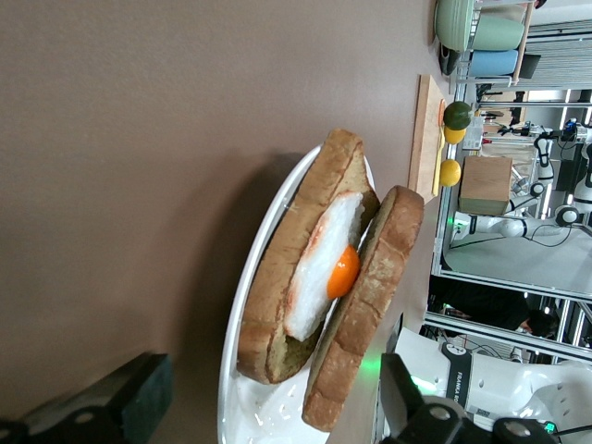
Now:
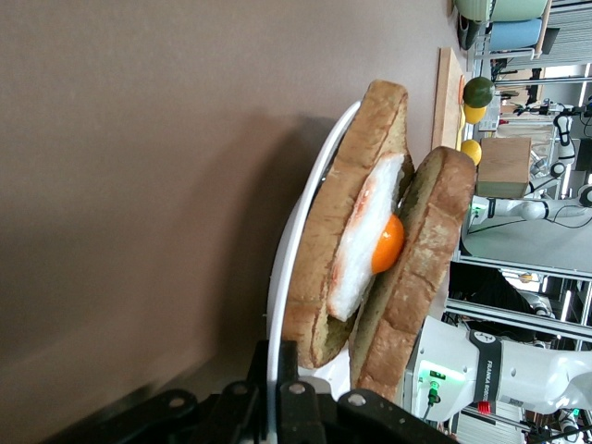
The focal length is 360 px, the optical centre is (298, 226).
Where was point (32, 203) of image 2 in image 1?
[20, 245]
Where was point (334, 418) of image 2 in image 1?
on the gripper
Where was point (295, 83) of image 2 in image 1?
[266, 123]
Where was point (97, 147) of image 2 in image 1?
[78, 194]
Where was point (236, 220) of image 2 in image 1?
[203, 248]
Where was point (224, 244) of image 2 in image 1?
[191, 270]
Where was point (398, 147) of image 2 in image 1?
[357, 185]
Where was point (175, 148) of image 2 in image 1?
[148, 190]
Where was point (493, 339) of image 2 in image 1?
[464, 351]
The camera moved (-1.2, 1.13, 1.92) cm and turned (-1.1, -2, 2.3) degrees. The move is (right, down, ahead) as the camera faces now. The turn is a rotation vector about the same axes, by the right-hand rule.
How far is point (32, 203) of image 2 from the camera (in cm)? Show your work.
Match in image 1: (20, 245)
Lens distortion: small
Without the rotation = (20, 245) rotated by (1.1, 2, -2.3) degrees = (41, 248)
Disparity in y = 248 - 203 = 45 px
Pixels from centre = 248 - 226 = 22 px
Depth = (focal length * move down - pixels from centre * move ahead) / disparity = (360 * 1.13 - 22 * 1.92) / 45 = (406.8 - 42.24) / 45 = 364.56 / 45 = 8.1 cm
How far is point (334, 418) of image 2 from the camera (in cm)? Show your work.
Match in image 1: it moves with the camera, so can't triangulate
Estimated depth: about 10.9 cm
